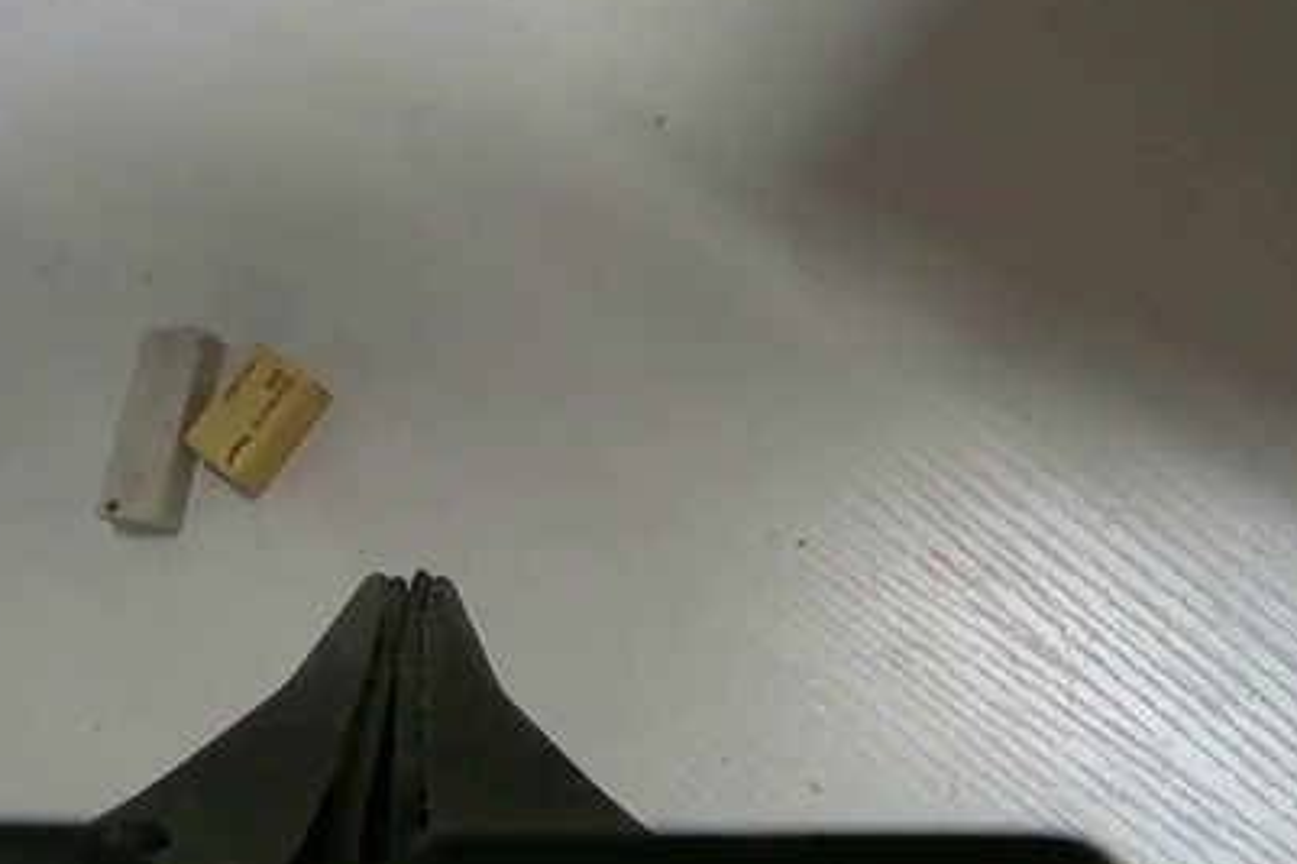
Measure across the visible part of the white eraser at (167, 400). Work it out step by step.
Physical size ≈ 5.6 cm
Opposite edges: (136, 528), (186, 327)
Size in pixels = sqrt((186 - 136)^2 + (528 - 327)^2) = 207 px
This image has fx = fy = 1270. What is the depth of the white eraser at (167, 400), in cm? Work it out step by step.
Distance from the camera = focal length * physical size / size in pixels = 1270 * 5.6 / 207 = 34.4 cm
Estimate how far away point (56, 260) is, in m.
0.381
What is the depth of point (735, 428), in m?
0.280
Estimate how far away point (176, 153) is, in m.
0.376
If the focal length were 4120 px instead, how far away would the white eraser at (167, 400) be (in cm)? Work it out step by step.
Distance from the camera = focal length * physical size / size in pixels = 4120 * 5.6 / 207 = 111.5 cm
